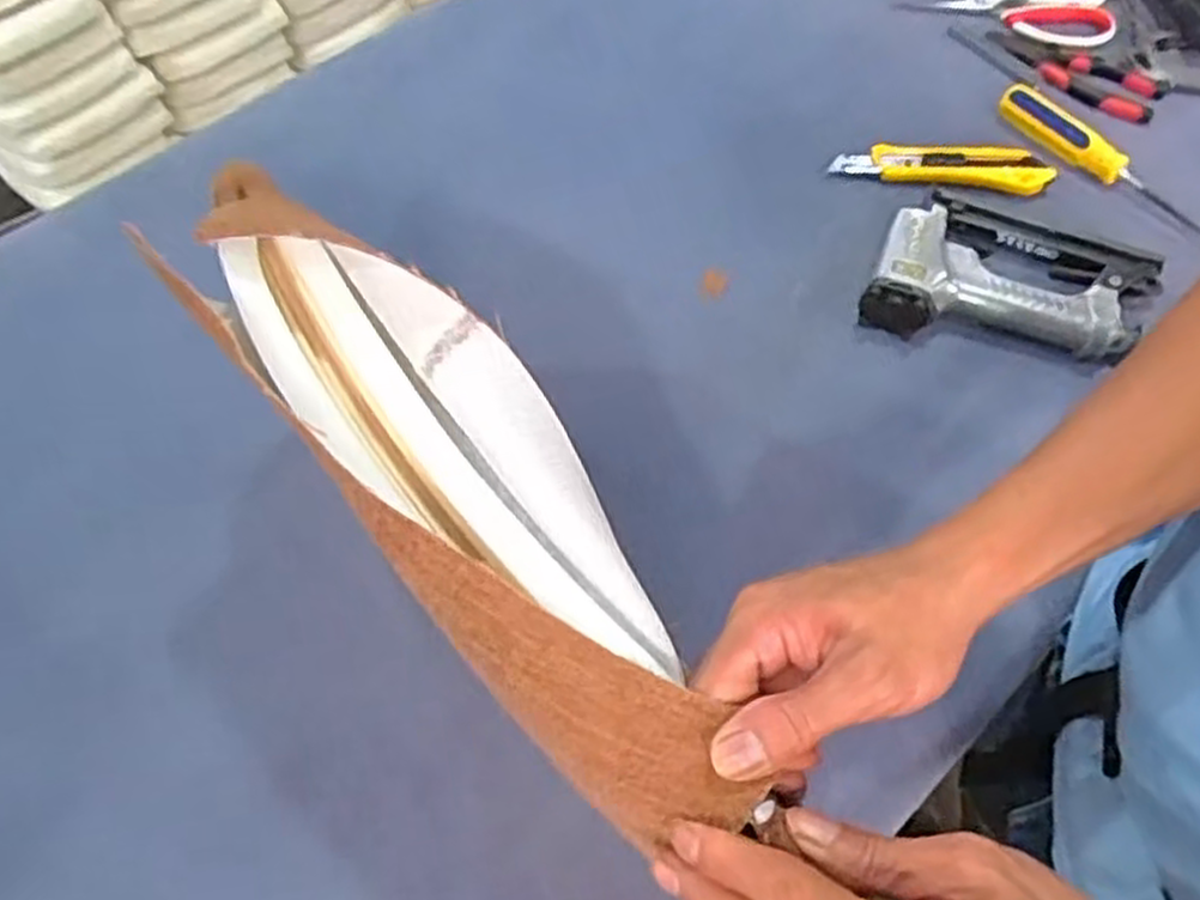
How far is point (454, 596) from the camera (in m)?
0.353
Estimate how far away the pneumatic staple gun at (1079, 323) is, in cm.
67.4
